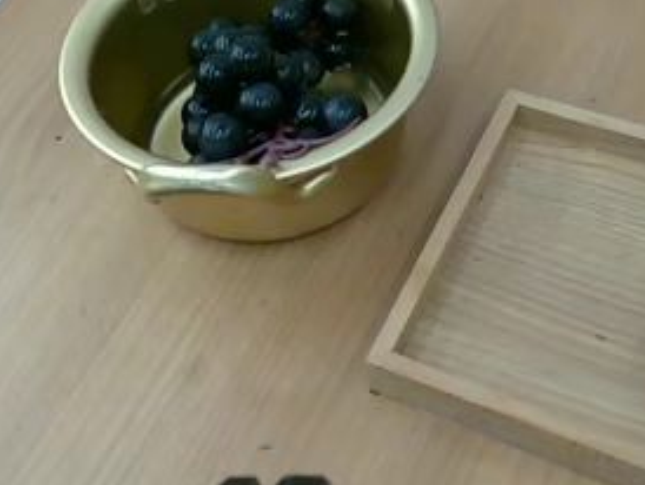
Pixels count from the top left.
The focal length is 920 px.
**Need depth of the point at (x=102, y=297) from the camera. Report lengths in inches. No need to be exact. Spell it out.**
Sixteen inches.

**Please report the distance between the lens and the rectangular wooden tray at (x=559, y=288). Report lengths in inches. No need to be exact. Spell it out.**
Fifteen inches.

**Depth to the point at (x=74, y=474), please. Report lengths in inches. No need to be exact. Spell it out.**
Fifteen inches.

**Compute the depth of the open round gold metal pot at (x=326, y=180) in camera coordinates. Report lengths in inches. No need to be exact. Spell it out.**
Fifteen inches.

